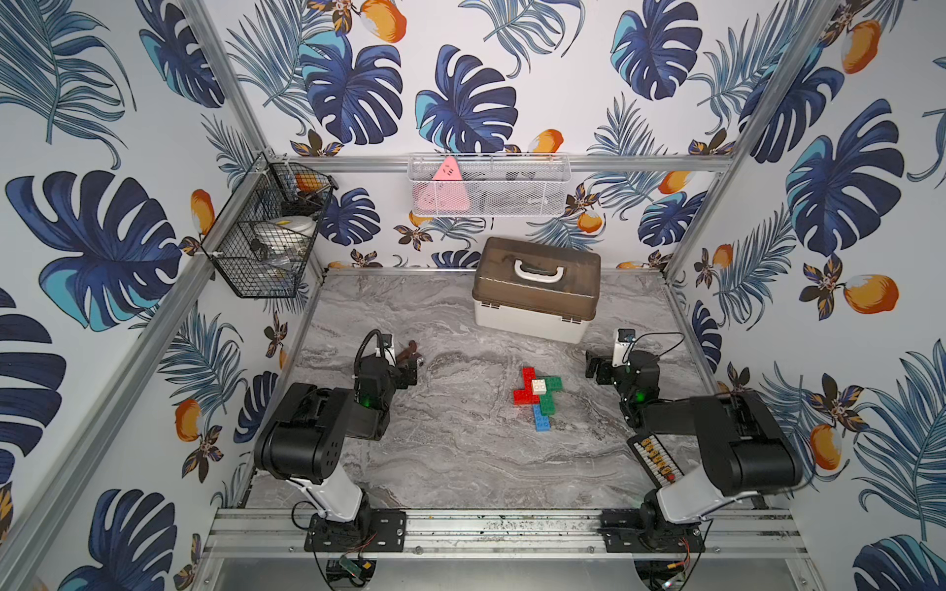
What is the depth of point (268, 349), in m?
0.985
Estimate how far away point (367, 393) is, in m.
0.751
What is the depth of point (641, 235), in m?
1.166
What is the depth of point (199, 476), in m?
0.730
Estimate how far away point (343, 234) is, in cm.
116.8
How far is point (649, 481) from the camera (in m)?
0.828
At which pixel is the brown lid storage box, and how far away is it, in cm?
(521, 289), 91.8 cm
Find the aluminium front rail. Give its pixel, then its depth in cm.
(232, 534), 77.5 cm
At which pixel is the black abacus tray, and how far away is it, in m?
(649, 449), 0.850 m
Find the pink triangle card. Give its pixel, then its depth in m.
(442, 194), 0.890 m
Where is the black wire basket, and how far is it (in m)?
(261, 244), 0.834 m
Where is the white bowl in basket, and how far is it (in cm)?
(280, 233), 81.2 cm
